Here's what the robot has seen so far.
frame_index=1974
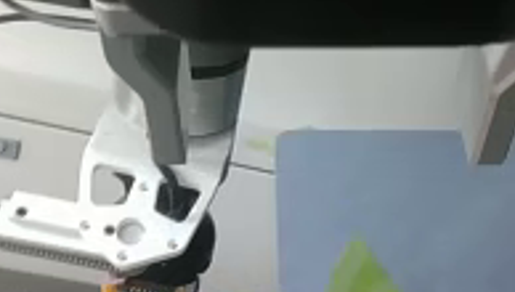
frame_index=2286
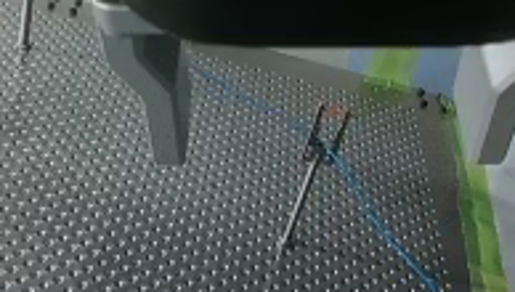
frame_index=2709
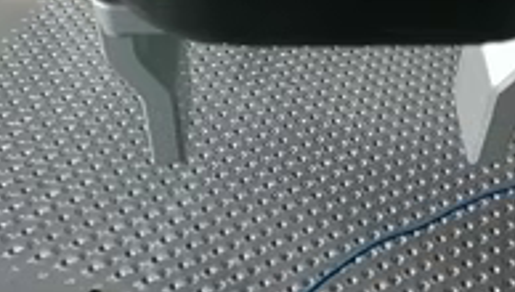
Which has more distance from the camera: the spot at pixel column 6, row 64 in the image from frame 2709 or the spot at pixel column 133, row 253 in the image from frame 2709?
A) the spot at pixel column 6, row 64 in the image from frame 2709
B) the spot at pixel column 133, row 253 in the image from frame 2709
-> A
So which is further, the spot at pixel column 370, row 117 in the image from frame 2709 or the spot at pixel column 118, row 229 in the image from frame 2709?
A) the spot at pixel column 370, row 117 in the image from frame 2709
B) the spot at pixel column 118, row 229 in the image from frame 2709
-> A
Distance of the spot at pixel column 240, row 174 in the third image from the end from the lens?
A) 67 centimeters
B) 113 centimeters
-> B
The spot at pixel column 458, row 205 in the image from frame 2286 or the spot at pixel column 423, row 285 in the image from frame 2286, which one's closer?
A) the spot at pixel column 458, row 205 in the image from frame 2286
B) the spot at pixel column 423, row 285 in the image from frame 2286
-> B
